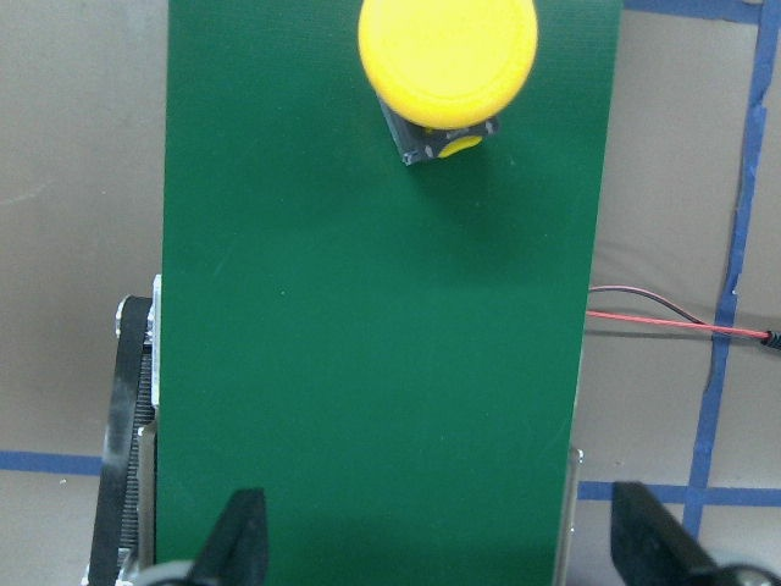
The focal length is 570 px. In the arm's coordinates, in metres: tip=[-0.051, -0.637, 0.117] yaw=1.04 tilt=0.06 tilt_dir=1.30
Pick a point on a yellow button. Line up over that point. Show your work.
Yellow button: pixel (448, 49)
Where the gripper would land: (418, 440)
Error right in the picture ≈ 0.002 m
Error up in the picture ≈ 0.116 m
Picture right, in the arm's axes = (cos(yaw), sin(yaw)) = (cos(1.04), sin(1.04)) = (0.506, 0.862)
Picture up, in the arm's axes = (-sin(yaw), cos(yaw)) = (-0.862, 0.506)
Move = error right * picture right + error up * picture up = 0.002 * (0.506, 0.862) + 0.116 * (-0.862, 0.506) = (-0.099, 0.060) m
Target = tip + move = (-0.051, -0.637) + (-0.099, 0.060) = (-0.150, -0.577) m
Distance to move = sqrt((-0.099)^2 + 0.060^2) = 0.116 m
Lined up before moving (within 0.02 m)? 0.116 >= 0.02, so no
